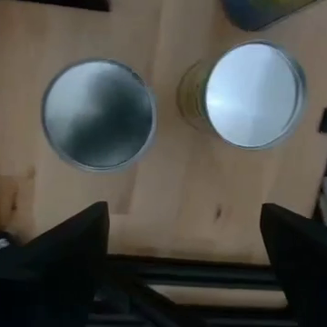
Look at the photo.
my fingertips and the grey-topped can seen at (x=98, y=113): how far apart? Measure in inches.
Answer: I estimate 3.7 in.
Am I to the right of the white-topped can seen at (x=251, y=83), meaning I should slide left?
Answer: no
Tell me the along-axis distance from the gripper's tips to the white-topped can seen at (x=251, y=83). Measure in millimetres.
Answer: It's 96 mm.
